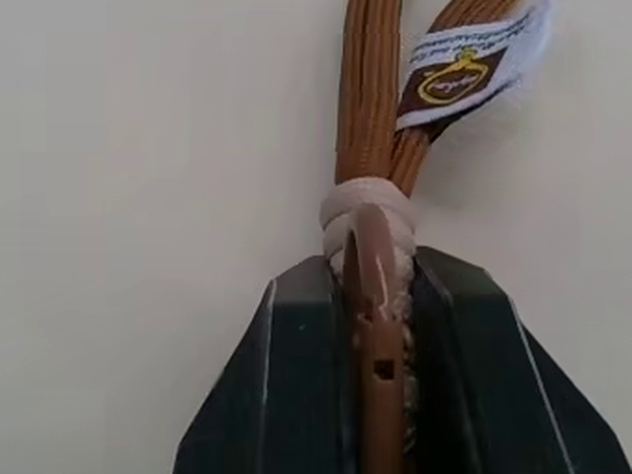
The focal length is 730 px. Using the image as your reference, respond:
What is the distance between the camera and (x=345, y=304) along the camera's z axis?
8.3 centimetres

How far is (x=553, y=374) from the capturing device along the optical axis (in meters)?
0.066

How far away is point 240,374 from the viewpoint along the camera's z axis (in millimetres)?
67

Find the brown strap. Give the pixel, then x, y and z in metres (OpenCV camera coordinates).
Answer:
(429, 49), at (0.017, -0.028, 0.108)

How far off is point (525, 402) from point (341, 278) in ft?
0.093

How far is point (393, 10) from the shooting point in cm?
11.2

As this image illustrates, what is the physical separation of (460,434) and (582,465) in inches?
0.41

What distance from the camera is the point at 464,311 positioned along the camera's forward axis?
0.233 ft

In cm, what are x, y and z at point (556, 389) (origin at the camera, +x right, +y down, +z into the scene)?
(2.2, 1.4, 6.5)

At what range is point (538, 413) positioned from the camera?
63mm

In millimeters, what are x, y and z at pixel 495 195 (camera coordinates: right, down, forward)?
(29, -7, 117)

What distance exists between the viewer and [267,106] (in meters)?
0.126

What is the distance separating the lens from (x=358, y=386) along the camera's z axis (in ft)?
0.251

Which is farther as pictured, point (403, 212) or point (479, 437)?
point (403, 212)

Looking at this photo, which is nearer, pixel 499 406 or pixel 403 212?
pixel 499 406
